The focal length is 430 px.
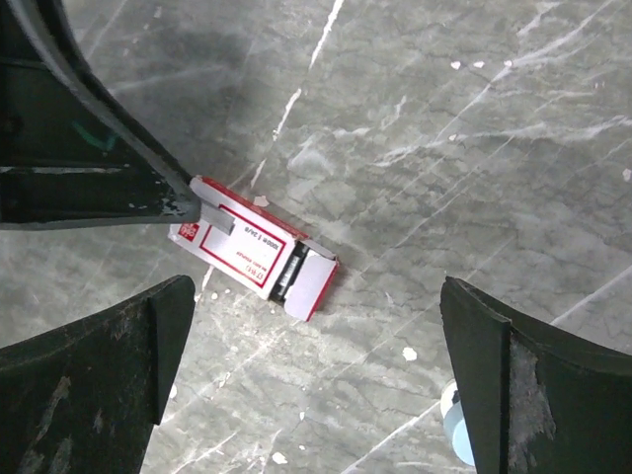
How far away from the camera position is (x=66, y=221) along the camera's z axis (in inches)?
7.11

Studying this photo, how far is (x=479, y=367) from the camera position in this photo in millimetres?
110

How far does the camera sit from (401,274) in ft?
0.712

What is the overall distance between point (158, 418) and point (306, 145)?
5.95 inches

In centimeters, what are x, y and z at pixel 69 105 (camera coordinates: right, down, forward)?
(-9.8, -5.2, 17.3)

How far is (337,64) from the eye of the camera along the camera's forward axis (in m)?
0.224

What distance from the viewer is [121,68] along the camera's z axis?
0.261m

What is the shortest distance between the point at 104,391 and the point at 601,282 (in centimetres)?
20.3

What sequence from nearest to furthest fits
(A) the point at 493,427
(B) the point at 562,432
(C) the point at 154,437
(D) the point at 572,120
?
(B) the point at 562,432
(A) the point at 493,427
(D) the point at 572,120
(C) the point at 154,437

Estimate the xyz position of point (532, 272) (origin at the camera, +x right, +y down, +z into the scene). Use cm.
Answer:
(10.3, 1.7, 20.0)

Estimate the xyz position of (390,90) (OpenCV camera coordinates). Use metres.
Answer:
(0.038, -0.075, 0.217)

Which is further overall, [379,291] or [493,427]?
[379,291]

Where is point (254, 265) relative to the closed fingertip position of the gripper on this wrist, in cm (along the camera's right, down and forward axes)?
(-3.2, -0.4, 7.2)

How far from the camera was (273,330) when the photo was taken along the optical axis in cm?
23.7

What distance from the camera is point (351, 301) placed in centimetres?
22.5

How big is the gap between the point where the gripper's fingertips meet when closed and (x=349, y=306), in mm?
80

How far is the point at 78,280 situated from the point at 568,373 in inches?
11.01

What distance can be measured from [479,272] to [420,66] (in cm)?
10.6

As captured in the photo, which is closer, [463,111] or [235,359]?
[463,111]

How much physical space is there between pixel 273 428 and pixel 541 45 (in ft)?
0.784

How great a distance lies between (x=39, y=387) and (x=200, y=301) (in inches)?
6.91

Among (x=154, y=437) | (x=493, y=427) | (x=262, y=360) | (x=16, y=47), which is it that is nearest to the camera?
(x=493, y=427)

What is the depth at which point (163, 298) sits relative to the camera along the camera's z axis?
0.419 feet

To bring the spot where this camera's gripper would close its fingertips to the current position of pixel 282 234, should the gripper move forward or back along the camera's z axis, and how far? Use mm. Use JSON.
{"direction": "forward", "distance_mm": 67}

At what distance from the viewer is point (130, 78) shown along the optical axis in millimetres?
259

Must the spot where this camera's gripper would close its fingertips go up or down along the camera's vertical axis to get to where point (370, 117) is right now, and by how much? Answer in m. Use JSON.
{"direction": "up", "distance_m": 0.080}

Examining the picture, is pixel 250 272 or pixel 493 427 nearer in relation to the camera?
pixel 493 427
